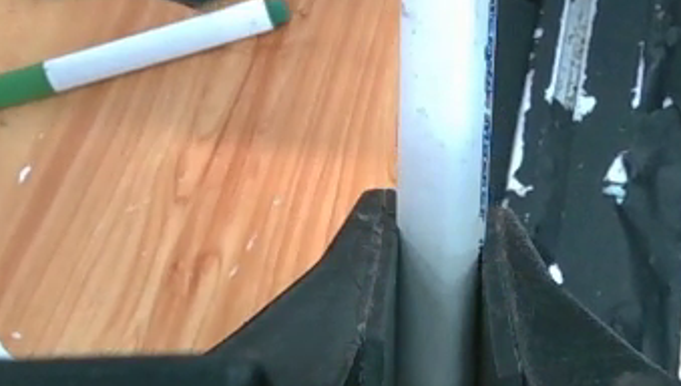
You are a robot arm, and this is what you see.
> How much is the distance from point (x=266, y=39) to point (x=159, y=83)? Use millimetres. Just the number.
43
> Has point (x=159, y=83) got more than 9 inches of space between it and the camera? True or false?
true
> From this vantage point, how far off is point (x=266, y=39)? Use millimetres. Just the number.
334
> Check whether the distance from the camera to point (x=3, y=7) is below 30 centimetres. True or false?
false
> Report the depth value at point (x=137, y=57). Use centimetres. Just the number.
33.4
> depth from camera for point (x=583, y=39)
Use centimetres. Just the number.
30.5
